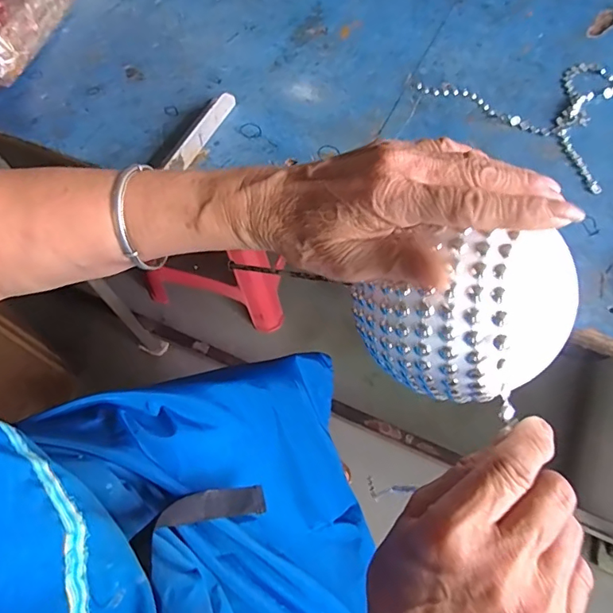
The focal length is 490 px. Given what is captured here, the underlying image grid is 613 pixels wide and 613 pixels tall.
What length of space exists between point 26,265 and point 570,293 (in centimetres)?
29.9

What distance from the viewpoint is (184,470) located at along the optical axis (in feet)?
1.535

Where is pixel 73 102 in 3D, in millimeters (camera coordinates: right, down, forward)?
(-271, -237, 562)

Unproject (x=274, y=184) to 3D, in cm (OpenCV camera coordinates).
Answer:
(-1.7, -6.4, 25.3)

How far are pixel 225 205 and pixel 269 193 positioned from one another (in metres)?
0.025

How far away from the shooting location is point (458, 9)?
60.1 cm

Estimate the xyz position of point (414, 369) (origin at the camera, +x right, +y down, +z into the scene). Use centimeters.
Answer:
(5.5, 3.2, 24.6)

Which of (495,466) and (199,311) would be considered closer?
(495,466)

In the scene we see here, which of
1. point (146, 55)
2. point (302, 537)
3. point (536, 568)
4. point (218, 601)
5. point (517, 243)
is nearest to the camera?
point (536, 568)

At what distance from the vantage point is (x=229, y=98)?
0.514m

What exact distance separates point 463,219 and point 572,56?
47.9 centimetres

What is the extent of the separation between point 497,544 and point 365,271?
0.403 ft

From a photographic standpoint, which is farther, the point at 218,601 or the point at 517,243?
the point at 218,601

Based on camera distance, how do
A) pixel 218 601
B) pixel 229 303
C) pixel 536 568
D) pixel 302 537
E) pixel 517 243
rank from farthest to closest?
pixel 229 303 > pixel 302 537 > pixel 218 601 > pixel 517 243 > pixel 536 568

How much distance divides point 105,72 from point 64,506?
52.3cm

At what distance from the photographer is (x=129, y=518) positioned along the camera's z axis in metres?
0.407

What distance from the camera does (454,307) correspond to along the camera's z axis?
0.222 metres

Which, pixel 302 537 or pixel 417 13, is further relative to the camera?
pixel 417 13

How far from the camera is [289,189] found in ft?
0.813

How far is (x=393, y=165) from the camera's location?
0.219 m

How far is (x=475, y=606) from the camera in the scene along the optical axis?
0.183 meters

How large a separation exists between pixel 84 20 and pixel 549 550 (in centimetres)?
76.1

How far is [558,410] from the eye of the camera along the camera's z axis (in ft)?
3.567
